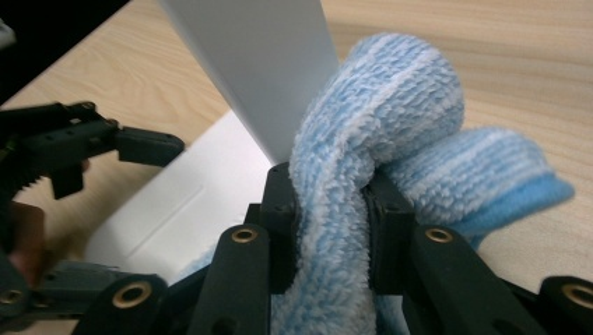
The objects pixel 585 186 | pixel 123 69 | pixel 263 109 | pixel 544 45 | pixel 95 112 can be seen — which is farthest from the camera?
pixel 123 69

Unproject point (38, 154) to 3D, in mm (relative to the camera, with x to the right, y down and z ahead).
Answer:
(-136, -7, 159)

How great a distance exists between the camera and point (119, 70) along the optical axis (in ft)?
1.078

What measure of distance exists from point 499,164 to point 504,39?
14.6cm

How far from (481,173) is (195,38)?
75mm

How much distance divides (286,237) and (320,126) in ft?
0.101

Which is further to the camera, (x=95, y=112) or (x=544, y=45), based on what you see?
(x=95, y=112)

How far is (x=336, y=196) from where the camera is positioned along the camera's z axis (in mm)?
77

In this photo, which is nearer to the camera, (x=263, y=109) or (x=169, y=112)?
(x=263, y=109)

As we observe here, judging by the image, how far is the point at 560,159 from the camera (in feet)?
0.436

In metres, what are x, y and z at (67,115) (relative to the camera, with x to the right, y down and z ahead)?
(-0.139, -0.033, 0.185)

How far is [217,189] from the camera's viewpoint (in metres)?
0.171

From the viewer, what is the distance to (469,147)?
80mm

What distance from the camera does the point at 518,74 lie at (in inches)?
6.39

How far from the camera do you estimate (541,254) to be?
0.117 m

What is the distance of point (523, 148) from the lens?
7.5 cm

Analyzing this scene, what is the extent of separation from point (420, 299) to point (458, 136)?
0.046 meters

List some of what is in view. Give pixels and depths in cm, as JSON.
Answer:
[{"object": "lamp post", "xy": [253, 63], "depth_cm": 8.0}, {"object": "folded blue towel cloth", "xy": [378, 126], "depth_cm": 7.7}]
